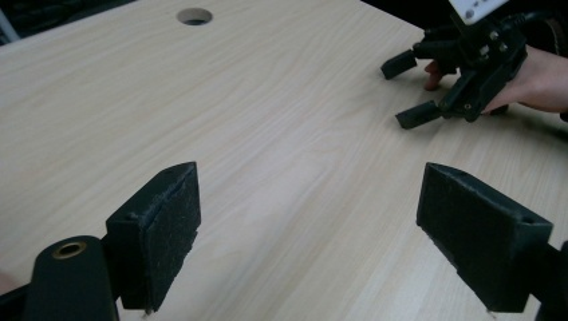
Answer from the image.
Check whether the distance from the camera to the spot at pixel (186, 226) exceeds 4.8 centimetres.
Yes

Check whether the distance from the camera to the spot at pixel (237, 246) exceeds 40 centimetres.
No

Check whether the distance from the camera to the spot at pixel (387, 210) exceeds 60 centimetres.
No

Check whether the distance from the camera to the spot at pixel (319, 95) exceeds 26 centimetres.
Yes

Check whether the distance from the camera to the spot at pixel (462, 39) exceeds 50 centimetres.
No

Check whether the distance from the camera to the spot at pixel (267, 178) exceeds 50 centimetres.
No

